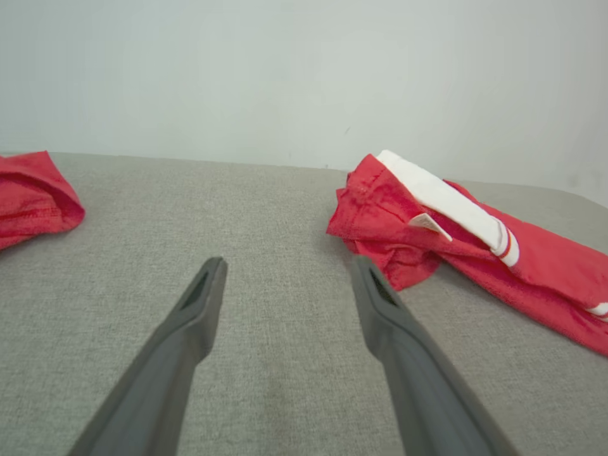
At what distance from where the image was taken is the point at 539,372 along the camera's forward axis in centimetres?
19.2

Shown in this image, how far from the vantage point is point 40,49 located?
1.444 ft

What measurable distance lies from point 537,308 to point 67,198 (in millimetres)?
345

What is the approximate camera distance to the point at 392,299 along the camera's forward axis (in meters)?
0.085

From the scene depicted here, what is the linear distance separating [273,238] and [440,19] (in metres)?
0.597

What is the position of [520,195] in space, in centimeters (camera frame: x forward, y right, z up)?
(44.3, 29.8, 4.5)

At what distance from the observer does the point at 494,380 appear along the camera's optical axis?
182 mm

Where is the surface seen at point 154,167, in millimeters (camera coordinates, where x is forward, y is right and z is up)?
(326, -163, 66)

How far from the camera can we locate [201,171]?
0.332 m

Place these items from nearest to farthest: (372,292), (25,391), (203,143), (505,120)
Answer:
(372,292), (25,391), (203,143), (505,120)

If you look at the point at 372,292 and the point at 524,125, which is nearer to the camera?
the point at 372,292

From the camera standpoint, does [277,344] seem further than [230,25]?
No

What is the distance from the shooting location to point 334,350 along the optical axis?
0.594 feet

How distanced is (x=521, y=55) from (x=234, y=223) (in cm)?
75.7

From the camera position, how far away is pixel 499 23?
617 millimetres

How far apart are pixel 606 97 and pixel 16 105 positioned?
128.1cm

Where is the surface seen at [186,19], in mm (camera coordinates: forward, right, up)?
(477, -190, 340)

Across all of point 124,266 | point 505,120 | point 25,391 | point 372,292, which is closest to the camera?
point 372,292

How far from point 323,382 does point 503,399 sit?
0.323ft

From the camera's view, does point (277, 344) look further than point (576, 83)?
No

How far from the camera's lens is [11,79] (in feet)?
1.479

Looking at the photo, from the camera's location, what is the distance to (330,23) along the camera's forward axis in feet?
1.779

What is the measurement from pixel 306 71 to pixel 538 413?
579 millimetres
